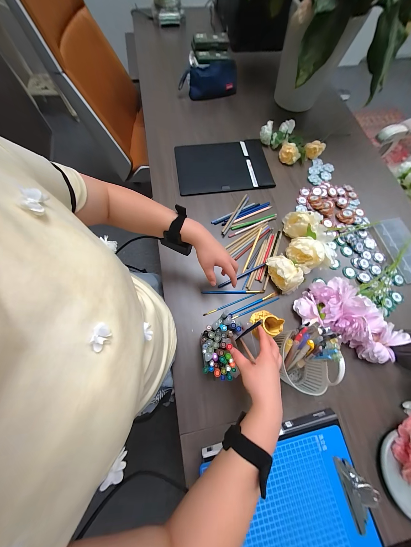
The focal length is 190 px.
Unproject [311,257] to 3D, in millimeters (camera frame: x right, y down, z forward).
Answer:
(281, -42, 500)

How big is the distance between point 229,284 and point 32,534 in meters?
0.472

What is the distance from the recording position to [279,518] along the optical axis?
36.2 cm

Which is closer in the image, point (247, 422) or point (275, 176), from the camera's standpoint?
point (247, 422)

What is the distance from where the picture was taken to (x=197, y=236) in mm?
368

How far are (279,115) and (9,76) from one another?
5.356 ft

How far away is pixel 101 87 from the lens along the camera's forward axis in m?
0.975

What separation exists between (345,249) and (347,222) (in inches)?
3.89

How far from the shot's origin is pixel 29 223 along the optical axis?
0.165 m

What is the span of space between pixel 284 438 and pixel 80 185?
23.82 inches

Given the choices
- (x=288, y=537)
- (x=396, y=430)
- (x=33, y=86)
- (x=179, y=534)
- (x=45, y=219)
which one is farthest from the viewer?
(x=33, y=86)

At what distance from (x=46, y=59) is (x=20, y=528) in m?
1.018

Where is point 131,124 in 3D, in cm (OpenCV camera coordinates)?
(-45.7, -92.3, 116.6)

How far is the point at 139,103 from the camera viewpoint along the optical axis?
1054 millimetres

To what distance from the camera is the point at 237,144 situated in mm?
713

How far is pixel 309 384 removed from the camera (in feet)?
1.445

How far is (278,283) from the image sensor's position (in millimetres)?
515

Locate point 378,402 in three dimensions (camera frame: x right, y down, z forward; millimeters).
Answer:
(410, 305, 445)

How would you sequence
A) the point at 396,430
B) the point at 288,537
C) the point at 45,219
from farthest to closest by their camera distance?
the point at 396,430 → the point at 288,537 → the point at 45,219

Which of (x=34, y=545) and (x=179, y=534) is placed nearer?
(x=34, y=545)

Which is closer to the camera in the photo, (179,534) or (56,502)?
(56,502)

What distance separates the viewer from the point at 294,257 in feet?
1.738

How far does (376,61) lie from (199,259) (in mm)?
843
